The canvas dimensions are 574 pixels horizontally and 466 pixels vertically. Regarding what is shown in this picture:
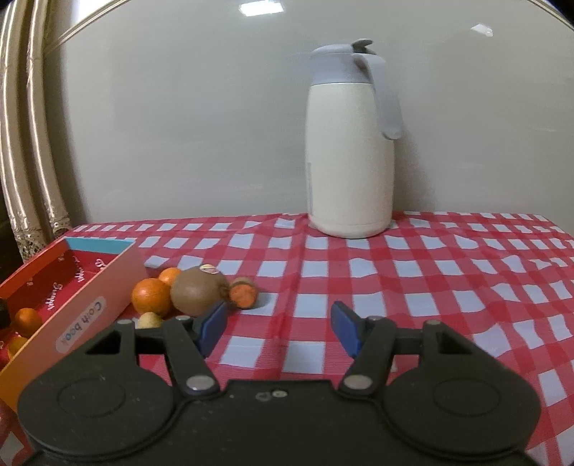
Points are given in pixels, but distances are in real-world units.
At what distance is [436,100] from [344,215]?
0.931 feet

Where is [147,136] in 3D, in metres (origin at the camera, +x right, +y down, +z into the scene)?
(-0.273, -0.222, 0.477)

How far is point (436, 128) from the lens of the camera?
37.9 cm

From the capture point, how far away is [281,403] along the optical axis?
0.167ft

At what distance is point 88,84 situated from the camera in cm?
43.1

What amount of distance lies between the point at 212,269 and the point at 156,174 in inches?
14.52

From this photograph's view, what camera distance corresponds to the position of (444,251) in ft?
0.999

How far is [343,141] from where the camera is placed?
0.305m

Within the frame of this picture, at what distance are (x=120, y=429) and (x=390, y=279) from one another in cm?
27.9

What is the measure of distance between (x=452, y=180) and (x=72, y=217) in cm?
92.9

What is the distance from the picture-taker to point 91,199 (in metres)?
0.573

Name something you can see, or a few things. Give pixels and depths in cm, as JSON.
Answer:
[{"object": "kiwi", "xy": [197, 295], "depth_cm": 22.8}, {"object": "checkered tablecloth", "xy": [431, 279], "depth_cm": 25.9}]

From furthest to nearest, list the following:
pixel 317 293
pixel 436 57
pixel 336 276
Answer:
1. pixel 436 57
2. pixel 336 276
3. pixel 317 293

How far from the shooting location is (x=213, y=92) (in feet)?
1.383

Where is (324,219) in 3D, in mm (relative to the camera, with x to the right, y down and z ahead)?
(64, -32, 365)

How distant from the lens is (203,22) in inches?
13.97

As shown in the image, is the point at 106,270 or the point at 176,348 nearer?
the point at 176,348
